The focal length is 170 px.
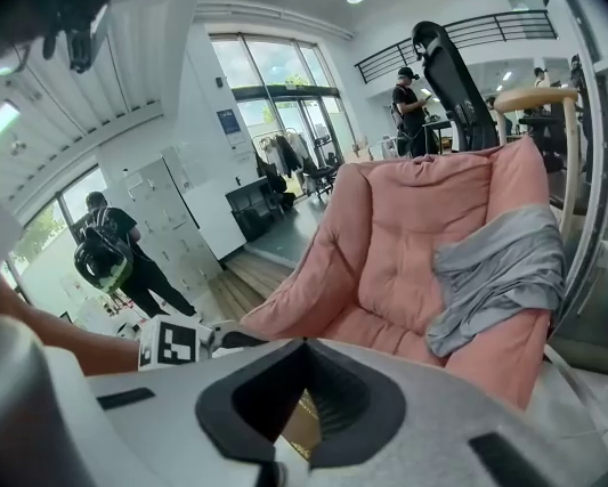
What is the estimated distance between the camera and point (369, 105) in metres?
4.477

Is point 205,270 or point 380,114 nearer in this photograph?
point 205,270

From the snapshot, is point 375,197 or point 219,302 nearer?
point 375,197

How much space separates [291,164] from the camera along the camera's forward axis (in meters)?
3.205

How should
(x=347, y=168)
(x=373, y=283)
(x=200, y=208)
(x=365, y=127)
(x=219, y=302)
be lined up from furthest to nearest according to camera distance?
(x=365, y=127) > (x=200, y=208) > (x=219, y=302) > (x=347, y=168) > (x=373, y=283)

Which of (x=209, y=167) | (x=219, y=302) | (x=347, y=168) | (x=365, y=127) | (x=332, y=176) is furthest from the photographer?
(x=365, y=127)

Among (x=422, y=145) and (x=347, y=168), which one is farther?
(x=422, y=145)

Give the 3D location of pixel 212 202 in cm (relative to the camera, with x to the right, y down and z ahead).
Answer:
(-132.5, -60.6, 231.5)

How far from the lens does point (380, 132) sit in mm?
4802

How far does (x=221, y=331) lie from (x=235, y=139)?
3326mm

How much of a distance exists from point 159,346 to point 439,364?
542mm

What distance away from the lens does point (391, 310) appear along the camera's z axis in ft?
1.616

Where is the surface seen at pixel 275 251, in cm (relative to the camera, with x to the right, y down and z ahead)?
(-32.0, 8.8, 191.4)

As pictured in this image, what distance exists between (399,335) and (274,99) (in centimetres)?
454.5

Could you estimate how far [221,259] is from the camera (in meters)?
2.451

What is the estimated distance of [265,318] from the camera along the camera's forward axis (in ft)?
1.546

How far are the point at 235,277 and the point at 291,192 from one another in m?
2.207

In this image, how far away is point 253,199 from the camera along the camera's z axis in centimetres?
292.1

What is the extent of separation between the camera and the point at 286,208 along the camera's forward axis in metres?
3.411

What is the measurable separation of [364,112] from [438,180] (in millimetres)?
5691

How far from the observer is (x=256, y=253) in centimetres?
225.1

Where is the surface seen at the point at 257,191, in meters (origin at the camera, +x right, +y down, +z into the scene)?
(-0.822, -0.929, 2.927)

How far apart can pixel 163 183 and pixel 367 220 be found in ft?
8.361
